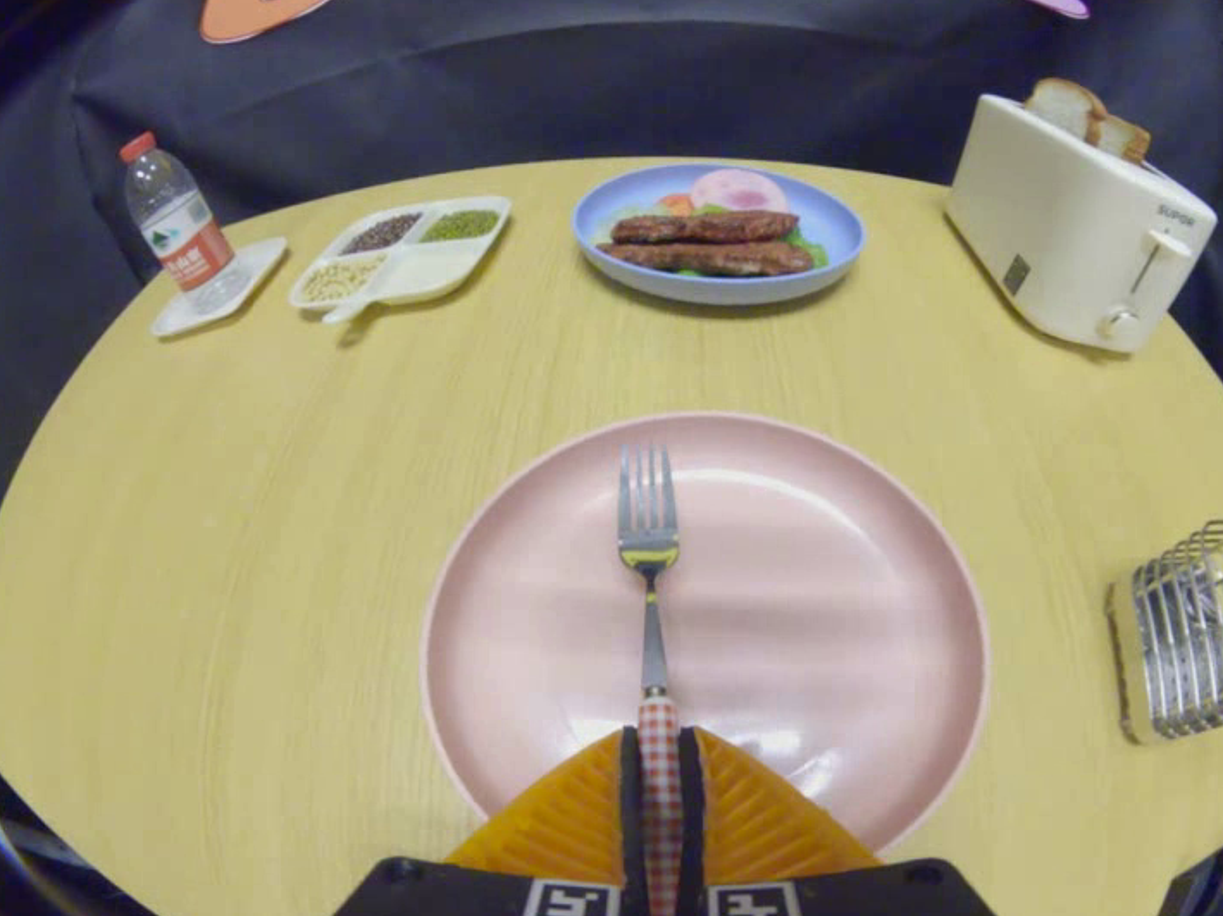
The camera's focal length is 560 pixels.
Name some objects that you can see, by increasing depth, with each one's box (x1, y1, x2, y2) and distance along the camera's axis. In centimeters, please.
1. pink plate: [422, 413, 989, 849], 20.4 cm
2. white toaster: [946, 95, 1216, 353], 23.8 cm
3. grilled steak: [601, 239, 811, 277], 29.6 cm
4. grilled steak: [612, 210, 798, 243], 31.0 cm
5. white divided tray: [289, 196, 512, 322], 32.9 cm
6. blue plate: [572, 164, 865, 305], 36.7 cm

